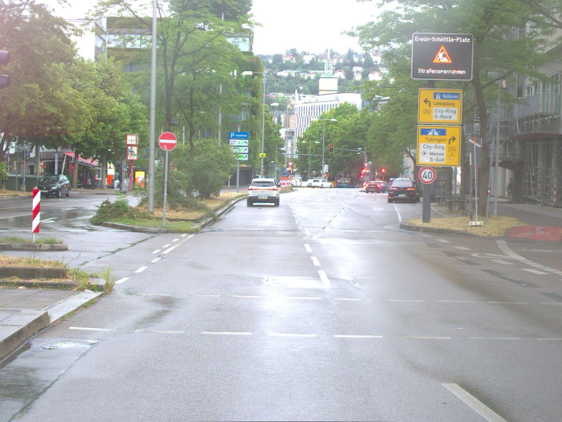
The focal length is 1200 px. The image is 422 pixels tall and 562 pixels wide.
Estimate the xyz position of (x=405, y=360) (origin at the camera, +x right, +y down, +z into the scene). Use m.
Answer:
(1.14, 1.36, 11.02)

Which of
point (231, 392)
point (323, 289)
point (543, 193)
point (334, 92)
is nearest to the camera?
point (231, 392)

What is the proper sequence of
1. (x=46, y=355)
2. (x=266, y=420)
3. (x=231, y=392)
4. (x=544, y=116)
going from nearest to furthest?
(x=266, y=420), (x=231, y=392), (x=46, y=355), (x=544, y=116)

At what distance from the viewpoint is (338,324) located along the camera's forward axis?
13.9 meters

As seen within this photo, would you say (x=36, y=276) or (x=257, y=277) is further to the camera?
(x=257, y=277)

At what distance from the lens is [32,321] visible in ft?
39.2

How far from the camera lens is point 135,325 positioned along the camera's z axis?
13.3m

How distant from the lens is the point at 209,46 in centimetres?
4831

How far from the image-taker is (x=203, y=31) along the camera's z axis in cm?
5601

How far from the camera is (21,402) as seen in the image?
8715 millimetres

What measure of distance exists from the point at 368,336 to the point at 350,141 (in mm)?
29614

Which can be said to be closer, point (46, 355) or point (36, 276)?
point (46, 355)

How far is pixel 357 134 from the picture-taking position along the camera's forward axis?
138ft

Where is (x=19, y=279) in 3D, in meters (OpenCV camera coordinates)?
(-3.66, 0.95, 16.88)

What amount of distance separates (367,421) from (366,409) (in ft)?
1.23

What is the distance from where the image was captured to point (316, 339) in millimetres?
12262

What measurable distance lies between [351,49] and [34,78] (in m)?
33.7

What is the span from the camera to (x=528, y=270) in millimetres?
23932

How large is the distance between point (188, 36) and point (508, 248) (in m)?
23.5

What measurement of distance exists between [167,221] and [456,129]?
1047cm

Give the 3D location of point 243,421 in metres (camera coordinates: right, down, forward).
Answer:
(-0.25, 1.39, 7.98)

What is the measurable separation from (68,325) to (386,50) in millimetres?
32534
